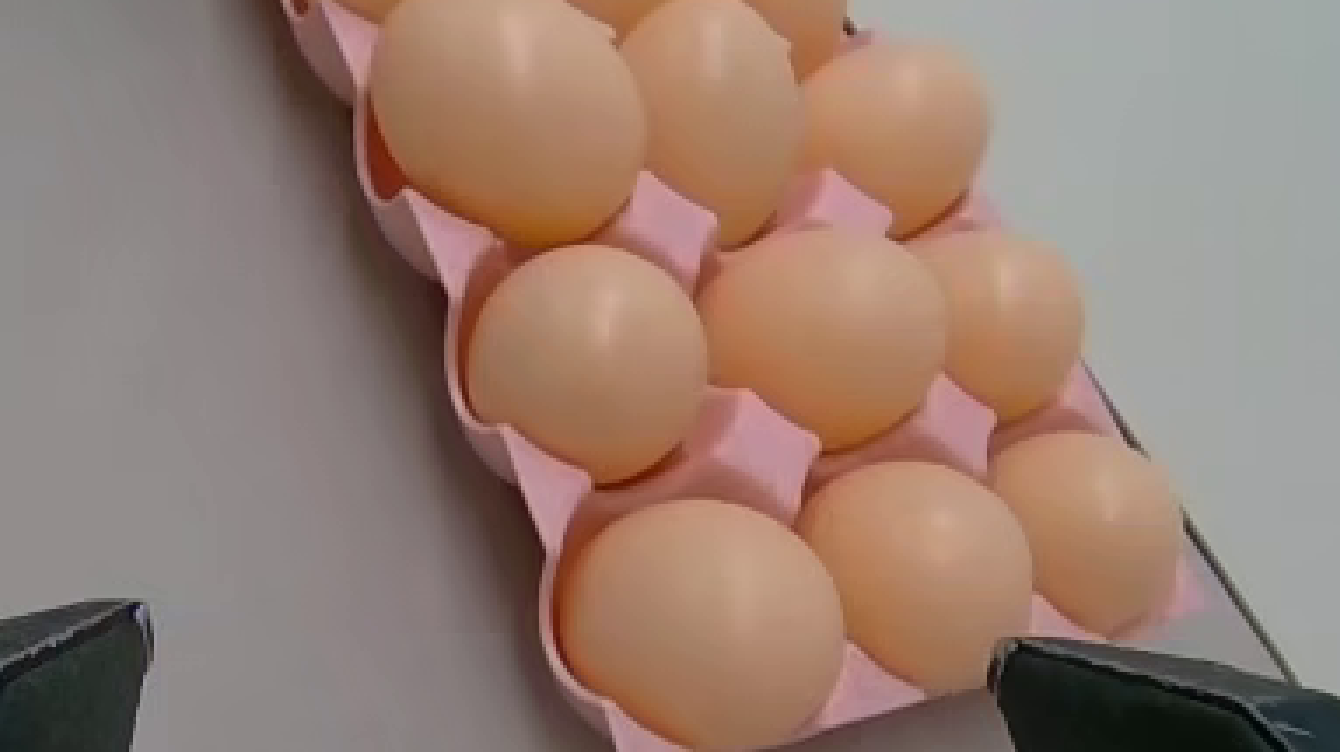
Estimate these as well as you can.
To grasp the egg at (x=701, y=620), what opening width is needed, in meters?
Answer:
~0.042 m
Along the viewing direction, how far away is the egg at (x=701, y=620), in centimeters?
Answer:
~20.1 cm
